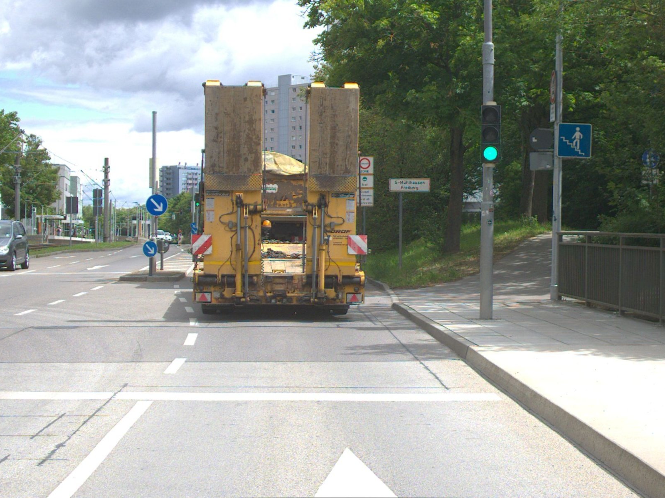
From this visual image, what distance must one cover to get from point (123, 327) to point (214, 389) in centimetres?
683

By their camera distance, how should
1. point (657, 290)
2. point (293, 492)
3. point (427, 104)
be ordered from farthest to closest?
point (427, 104) → point (657, 290) → point (293, 492)

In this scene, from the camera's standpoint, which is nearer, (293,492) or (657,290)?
(293,492)

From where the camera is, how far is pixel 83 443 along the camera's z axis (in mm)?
9882

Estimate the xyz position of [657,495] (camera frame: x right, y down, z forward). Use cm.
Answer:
(179, 135, 785)

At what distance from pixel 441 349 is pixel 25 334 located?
18.1 feet

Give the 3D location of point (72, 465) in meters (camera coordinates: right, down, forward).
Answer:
(-1.65, 1.37, 9.07)

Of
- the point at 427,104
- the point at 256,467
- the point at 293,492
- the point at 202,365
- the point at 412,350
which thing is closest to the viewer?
the point at 293,492

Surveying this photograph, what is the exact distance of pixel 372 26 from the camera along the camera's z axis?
33.4 meters

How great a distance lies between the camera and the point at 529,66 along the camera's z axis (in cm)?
3275

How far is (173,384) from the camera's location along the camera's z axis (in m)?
13.4

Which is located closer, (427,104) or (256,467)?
(256,467)

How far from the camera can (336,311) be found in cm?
2196

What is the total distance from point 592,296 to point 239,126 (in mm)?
6645

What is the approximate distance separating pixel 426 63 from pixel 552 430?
2447cm

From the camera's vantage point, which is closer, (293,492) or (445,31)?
(293,492)

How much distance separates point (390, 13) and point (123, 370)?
68.3 ft

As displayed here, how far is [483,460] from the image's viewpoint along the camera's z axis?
9334mm

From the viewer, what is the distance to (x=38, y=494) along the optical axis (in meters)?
8.13

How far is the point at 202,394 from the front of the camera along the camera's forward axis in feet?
41.7

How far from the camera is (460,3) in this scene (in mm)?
33271

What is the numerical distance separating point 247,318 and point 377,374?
299 inches

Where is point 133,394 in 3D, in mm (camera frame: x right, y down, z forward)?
(-1773, 1296, 12711)
